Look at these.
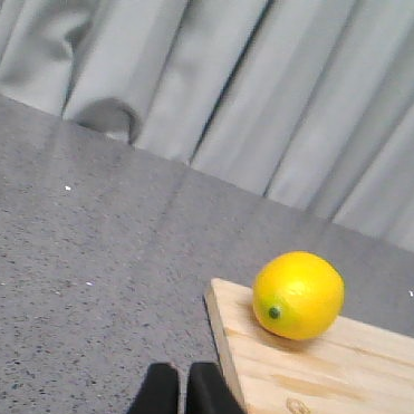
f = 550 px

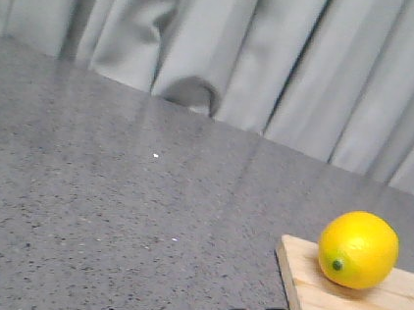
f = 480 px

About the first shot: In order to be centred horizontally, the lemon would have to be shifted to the left.
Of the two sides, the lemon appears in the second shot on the right.
